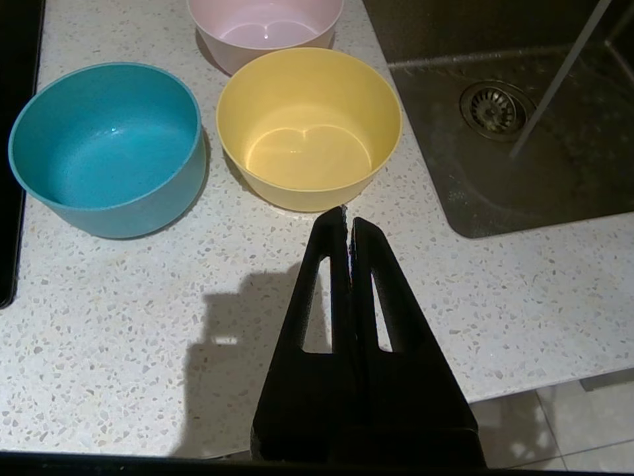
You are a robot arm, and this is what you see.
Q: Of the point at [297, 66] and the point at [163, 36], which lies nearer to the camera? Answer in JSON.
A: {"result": "point at [297, 66]"}
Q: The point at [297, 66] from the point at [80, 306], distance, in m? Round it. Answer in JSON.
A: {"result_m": 0.21}
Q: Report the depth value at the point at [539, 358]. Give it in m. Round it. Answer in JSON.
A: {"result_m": 0.25}
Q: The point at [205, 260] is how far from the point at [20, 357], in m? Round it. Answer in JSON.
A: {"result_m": 0.12}
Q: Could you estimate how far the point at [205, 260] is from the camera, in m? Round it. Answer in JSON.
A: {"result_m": 0.27}
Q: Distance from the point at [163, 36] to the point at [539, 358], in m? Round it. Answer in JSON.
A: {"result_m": 0.37}
